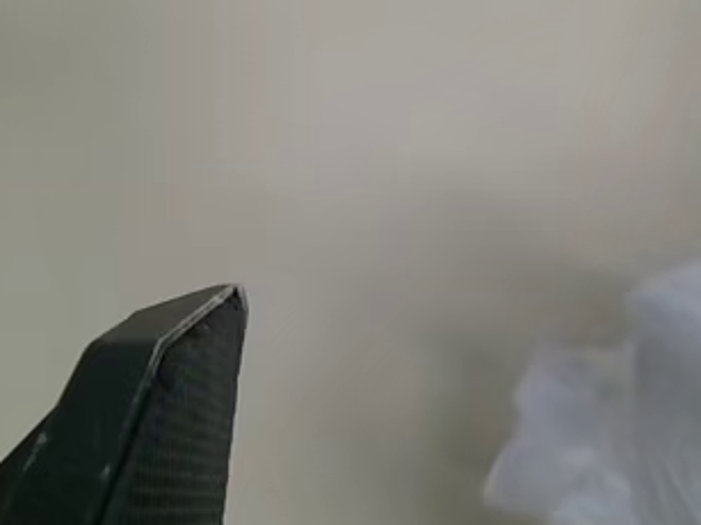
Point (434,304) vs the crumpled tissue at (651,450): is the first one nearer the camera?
no
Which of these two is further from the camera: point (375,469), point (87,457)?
point (375,469)
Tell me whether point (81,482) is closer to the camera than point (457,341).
yes
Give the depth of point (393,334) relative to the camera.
17.3 cm
